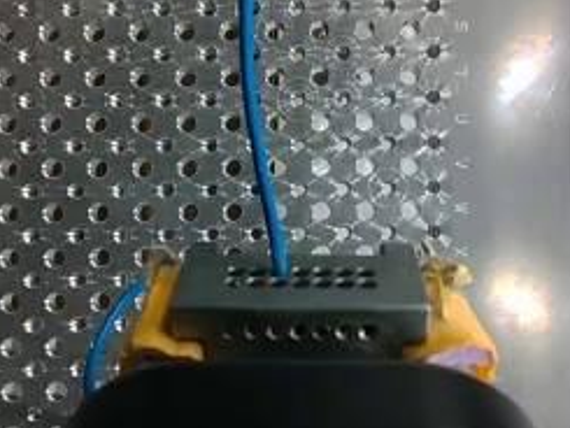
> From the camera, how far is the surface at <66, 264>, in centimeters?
31.7 cm.
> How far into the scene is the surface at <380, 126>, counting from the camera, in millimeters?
317 mm.
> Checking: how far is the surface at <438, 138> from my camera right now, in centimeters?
31.7 cm.
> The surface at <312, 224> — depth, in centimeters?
31.6 cm.
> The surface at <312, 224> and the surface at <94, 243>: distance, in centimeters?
9.9 cm.
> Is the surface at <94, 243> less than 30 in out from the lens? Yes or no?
Yes.
